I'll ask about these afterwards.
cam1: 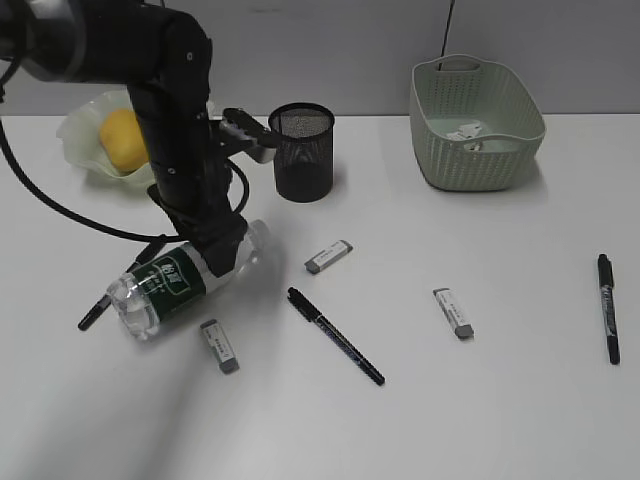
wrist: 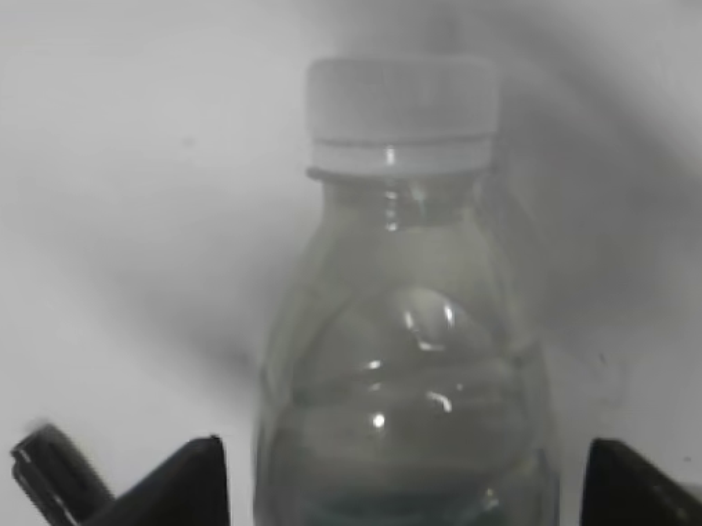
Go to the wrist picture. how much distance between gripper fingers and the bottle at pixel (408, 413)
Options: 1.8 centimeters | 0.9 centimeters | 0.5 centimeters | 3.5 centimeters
3.5 centimeters
